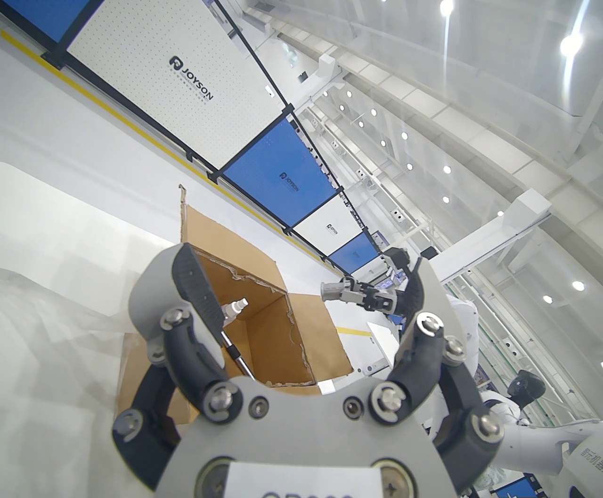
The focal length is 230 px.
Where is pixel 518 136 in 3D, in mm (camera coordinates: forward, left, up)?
(4148, -4244, 2249)

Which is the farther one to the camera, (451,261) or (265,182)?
(451,261)

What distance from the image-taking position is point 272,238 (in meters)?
3.078

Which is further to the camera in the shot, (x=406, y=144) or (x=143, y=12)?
(x=406, y=144)

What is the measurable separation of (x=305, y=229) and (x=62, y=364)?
3537 mm

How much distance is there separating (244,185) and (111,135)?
1389mm

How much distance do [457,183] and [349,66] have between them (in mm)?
4459

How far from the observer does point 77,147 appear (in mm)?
1239

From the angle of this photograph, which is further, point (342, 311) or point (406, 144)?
point (406, 144)

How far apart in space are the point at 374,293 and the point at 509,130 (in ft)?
19.662

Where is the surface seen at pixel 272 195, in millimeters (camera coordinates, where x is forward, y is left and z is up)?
(3024, 426, 732)

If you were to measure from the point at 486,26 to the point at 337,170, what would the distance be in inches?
167.54

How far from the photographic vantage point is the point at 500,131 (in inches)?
177.34

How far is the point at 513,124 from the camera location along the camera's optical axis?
407.2 cm

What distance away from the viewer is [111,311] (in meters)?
0.373

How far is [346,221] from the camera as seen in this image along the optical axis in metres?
3.959

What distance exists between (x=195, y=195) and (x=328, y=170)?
1.756 meters

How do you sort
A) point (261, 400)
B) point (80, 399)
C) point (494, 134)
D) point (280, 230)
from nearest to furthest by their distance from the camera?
point (261, 400) < point (80, 399) < point (280, 230) < point (494, 134)

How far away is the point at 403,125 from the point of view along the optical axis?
6.089m

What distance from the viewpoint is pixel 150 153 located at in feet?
5.970

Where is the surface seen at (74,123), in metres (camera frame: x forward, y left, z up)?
(1.299, 1.452, 0.793)

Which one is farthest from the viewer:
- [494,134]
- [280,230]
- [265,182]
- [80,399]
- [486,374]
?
[486,374]

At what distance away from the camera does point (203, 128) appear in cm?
213.3
